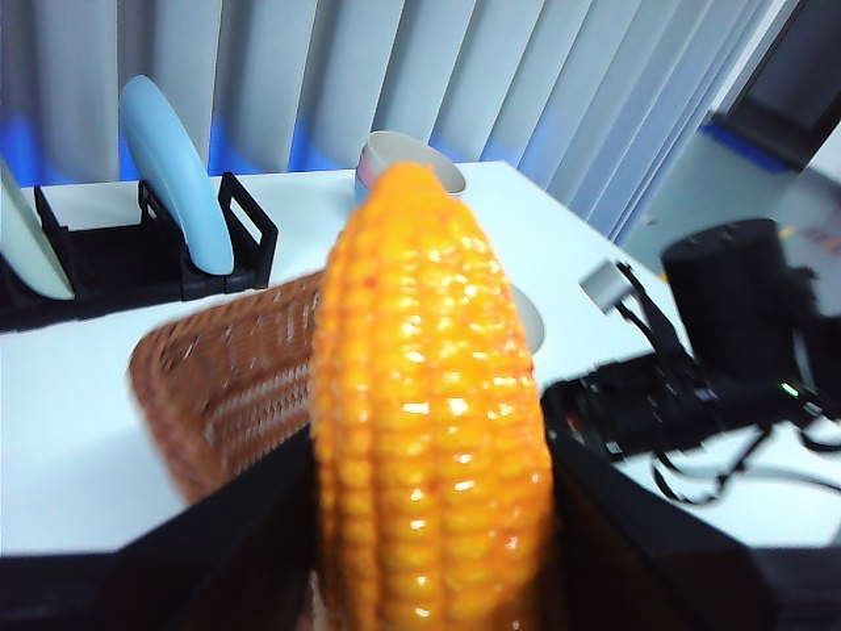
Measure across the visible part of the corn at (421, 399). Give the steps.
Real span ~ 3.9 cm
Endpoints: (311, 407), (536, 392)
Span in the image = sqrt((536 - 311)**2 + (407 - 392)**2) = 225 px
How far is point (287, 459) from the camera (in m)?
0.107
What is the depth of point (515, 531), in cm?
9.4
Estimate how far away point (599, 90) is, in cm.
135.3
